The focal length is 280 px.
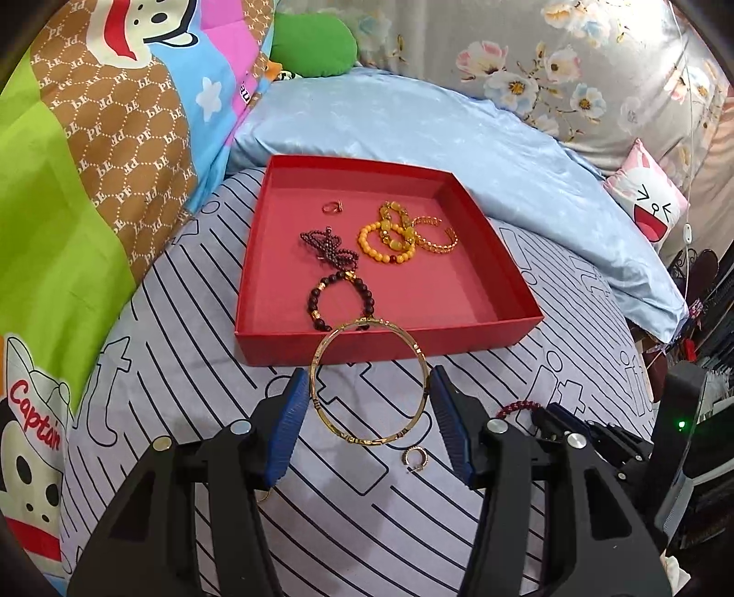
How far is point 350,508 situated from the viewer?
14.7 centimetres

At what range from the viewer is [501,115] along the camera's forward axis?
0.78 m

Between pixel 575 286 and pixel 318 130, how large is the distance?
45.8cm

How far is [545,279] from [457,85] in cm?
94.0

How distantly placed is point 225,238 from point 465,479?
0.29 metres

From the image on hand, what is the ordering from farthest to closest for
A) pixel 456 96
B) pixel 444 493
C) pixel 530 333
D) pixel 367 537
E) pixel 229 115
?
pixel 456 96 → pixel 229 115 → pixel 530 333 → pixel 444 493 → pixel 367 537

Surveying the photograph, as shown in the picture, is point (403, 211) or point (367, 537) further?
point (403, 211)

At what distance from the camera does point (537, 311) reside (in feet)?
0.71

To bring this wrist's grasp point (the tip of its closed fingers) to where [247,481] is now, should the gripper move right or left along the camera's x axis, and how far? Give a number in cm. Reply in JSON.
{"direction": "left", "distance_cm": 3.0}

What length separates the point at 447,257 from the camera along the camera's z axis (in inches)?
12.08

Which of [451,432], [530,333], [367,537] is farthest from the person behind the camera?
[530,333]

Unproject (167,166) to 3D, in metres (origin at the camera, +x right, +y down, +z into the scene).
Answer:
(-0.202, -0.134, 0.211)

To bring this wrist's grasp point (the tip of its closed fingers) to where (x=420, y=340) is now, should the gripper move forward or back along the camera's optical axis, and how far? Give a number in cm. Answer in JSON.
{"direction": "forward", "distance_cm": 6.3}

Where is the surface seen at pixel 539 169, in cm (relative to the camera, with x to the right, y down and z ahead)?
(42.6, -31.9, 54.8)

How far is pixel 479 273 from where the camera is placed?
11.74 inches

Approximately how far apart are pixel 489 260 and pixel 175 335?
310 mm

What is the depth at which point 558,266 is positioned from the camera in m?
0.36

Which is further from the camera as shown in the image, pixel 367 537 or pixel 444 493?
pixel 444 493

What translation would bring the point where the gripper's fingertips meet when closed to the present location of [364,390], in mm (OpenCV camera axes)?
(-1, 32, 70)

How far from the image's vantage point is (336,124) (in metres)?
0.41

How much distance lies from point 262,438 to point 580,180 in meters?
1.05

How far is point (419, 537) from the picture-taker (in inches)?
5.48

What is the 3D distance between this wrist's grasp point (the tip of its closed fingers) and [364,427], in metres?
0.08

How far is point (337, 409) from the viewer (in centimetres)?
18.8

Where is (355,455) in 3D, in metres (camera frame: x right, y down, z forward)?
(-0.008, 0.106, 0.170)

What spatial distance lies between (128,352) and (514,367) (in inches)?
13.49

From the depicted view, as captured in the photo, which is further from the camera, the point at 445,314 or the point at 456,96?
the point at 456,96
